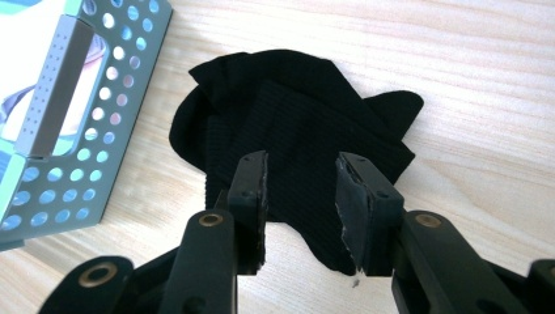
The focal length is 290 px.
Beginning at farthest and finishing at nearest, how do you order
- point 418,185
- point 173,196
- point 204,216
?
point 173,196 → point 418,185 → point 204,216

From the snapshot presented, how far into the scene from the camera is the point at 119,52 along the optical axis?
19.9cm

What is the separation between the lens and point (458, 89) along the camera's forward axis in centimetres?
17.5

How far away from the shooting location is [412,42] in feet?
0.607

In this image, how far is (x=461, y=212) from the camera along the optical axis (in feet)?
0.554

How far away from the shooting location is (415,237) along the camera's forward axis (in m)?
0.064

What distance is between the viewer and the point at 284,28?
0.209 m

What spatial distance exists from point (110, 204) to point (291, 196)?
0.157m

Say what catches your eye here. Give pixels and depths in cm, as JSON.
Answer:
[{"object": "blue perforated basket", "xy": [46, 190], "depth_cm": 17.8}, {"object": "black sock", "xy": [295, 138], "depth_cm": 17.6}]

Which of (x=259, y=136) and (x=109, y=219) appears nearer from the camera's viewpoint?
(x=259, y=136)

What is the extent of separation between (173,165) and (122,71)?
0.077 metres

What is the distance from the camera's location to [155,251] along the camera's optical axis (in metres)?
0.219

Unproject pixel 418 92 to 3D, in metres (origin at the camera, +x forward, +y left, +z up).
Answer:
(0.181, -0.090, 0.041)

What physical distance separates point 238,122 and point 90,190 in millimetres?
126

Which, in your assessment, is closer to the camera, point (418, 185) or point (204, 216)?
point (204, 216)

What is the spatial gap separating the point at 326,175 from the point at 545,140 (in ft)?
0.411

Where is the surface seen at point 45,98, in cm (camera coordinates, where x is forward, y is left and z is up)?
(15.1, 12.4, 3.1)

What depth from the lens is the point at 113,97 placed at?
204 millimetres
